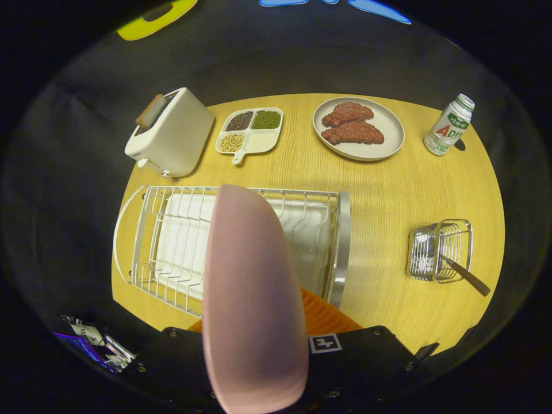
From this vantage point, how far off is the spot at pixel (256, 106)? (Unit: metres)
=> 0.459
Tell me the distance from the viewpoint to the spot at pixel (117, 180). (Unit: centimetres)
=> 66.0
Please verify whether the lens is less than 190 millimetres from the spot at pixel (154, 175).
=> No
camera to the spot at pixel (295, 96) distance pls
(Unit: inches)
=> 17.3
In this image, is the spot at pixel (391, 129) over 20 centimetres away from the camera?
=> Yes
